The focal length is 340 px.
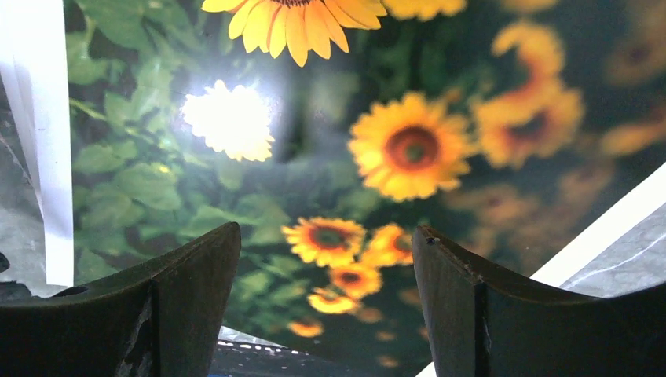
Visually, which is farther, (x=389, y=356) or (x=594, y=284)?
(x=389, y=356)

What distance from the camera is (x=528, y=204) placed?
0.568 ft

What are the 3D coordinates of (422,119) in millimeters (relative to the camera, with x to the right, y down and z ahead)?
(38, -30, 154)

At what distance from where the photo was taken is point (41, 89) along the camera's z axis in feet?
0.552

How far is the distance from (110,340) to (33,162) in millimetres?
196

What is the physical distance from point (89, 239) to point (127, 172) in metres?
0.077

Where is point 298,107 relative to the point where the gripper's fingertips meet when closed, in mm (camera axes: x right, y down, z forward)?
(-13, -55, 8)

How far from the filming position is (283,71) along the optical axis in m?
0.148

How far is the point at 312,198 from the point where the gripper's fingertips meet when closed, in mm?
41

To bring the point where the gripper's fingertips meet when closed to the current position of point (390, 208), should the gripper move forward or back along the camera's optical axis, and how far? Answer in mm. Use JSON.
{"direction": "forward", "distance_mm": 35}

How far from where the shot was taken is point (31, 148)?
191 mm

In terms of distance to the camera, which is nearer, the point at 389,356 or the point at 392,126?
the point at 392,126

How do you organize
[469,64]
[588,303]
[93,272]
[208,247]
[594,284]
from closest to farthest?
[588,303], [208,247], [469,64], [594,284], [93,272]

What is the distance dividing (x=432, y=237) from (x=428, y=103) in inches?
2.46

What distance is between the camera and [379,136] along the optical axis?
0.527 feet

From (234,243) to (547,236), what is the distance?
0.531 feet

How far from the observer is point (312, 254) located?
21.2 centimetres

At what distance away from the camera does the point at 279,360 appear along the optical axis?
11.65 inches

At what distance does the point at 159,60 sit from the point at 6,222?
0.189 m

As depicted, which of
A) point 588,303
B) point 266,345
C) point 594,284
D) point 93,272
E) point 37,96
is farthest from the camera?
point 266,345

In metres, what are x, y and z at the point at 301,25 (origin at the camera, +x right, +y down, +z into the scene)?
(-0.015, -0.065, 0.137)

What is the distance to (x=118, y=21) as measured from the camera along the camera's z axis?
0.144m

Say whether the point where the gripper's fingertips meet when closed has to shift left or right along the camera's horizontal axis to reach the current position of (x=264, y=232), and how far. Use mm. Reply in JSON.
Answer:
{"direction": "left", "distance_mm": 40}

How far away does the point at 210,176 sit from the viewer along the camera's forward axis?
187mm

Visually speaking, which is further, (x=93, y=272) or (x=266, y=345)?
(x=266, y=345)

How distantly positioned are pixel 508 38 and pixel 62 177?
9.76 inches

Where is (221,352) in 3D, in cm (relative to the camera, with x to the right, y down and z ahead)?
(-10.4, 14.7, 30.1)
